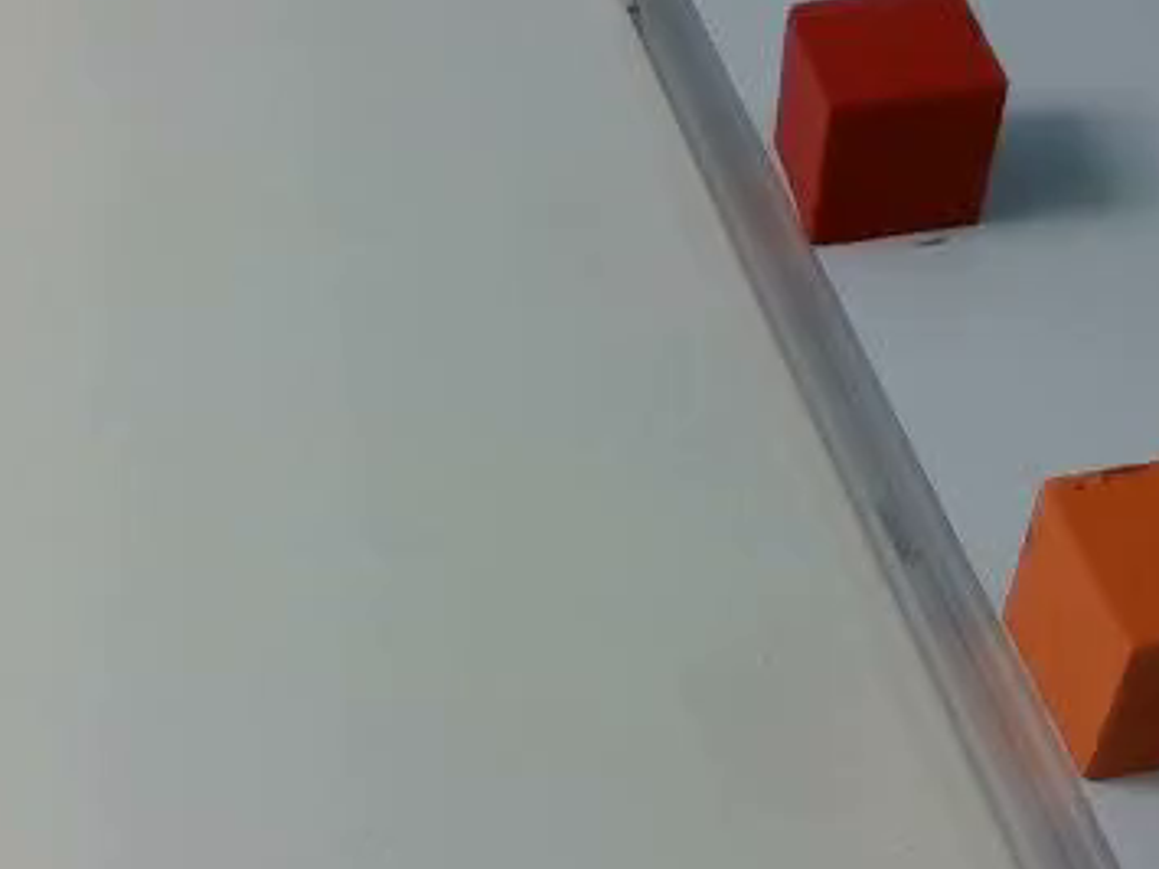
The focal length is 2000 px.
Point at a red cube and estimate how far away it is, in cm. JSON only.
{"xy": [892, 80], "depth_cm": 55.1}
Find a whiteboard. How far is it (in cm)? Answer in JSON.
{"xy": [1131, 308], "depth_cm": 56.0}
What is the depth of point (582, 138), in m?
0.632
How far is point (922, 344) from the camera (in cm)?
55.6
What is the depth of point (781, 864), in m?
0.453
